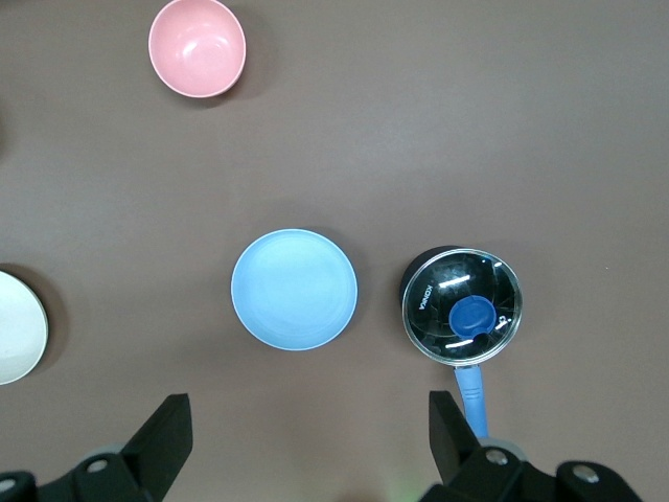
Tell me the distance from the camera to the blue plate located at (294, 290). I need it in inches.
25.8 inches
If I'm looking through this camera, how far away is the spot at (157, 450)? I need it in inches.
4.8 inches
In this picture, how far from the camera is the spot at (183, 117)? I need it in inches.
24.5 inches
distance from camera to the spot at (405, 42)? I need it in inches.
23.5 inches
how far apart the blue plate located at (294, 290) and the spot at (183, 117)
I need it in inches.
12.6 inches
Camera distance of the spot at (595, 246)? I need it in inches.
25.0 inches
